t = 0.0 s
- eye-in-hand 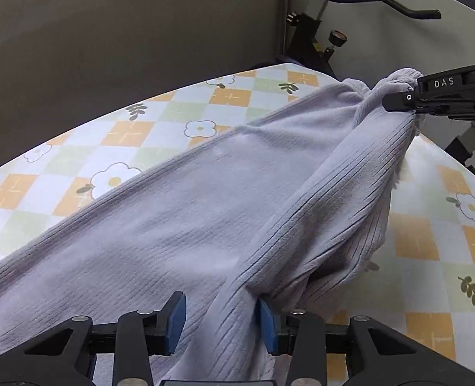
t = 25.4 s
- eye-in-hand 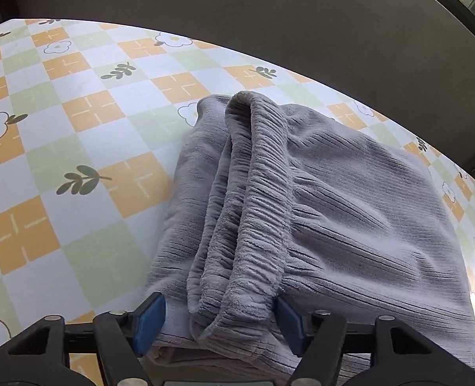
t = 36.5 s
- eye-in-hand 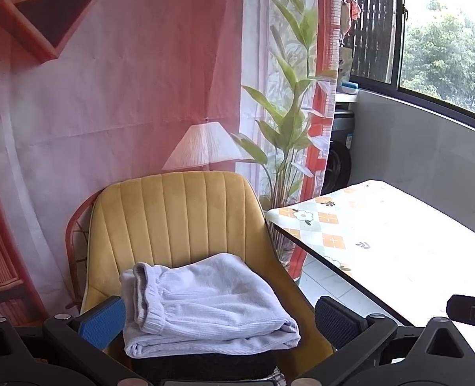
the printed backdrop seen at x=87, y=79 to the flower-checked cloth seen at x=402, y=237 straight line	34 inches
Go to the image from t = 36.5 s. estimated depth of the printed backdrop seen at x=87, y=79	22 inches
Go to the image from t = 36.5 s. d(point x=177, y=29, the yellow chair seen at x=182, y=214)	18 inches
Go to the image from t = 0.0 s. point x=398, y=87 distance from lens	10 inches
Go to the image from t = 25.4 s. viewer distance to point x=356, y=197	8 inches
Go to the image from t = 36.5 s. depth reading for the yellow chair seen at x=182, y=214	28 inches
